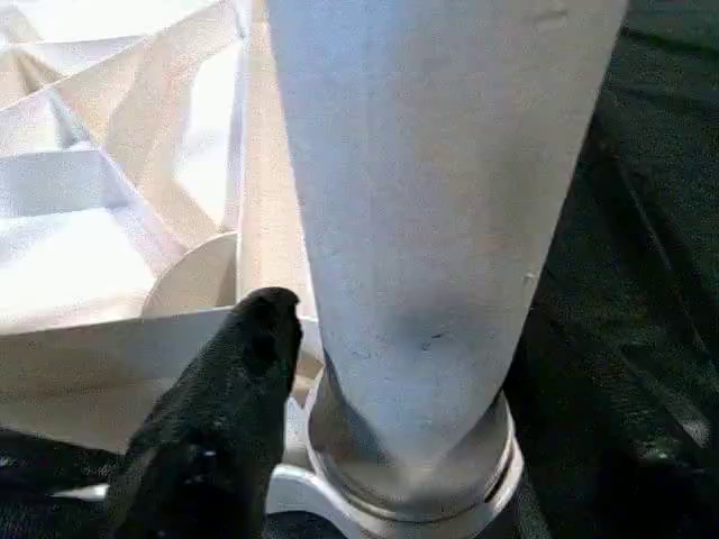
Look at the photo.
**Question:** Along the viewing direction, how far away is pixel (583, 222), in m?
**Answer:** 0.249 metres

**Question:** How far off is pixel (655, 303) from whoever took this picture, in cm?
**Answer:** 20.5 centimetres

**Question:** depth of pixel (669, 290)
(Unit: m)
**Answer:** 0.210 metres

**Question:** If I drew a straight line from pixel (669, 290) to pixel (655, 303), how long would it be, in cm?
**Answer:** 1.3 centimetres

